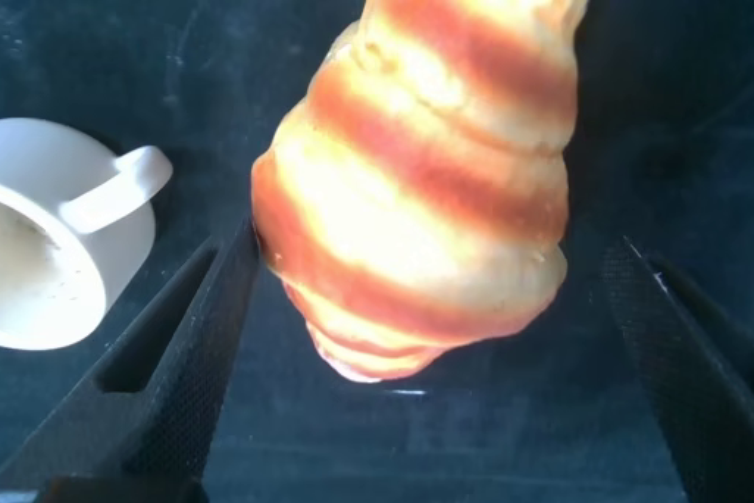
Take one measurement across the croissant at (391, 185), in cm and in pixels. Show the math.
Physical span ~ 6.8 cm
Edge pixels: (251, 175), (568, 198)
Span in the image = sqrt((568 - 251)**2 + (198 - 175)**2) = 318 px
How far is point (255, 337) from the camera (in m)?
0.178
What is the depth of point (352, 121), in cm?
8.8
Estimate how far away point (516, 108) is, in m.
0.081
